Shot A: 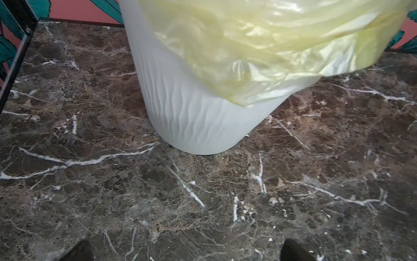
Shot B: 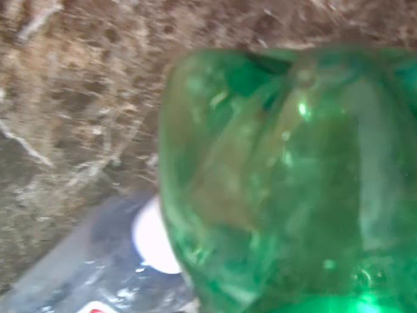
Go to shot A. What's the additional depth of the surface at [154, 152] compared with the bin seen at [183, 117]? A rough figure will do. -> 104 millimeters
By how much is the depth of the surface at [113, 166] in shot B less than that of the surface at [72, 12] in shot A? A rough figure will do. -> 190 millimeters
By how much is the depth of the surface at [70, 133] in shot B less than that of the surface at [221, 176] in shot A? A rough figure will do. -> 79 millimeters
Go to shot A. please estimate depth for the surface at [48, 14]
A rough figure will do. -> 437 millimeters
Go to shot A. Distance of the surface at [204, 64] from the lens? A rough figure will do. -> 124 millimeters
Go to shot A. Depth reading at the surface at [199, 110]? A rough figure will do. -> 210 millimeters
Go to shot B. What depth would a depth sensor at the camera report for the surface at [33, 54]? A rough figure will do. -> 282 millimeters
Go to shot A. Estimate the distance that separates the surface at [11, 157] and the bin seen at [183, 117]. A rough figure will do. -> 307 millimeters
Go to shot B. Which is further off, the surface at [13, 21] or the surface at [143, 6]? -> The surface at [13, 21]
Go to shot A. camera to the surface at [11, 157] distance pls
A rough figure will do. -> 281 millimeters
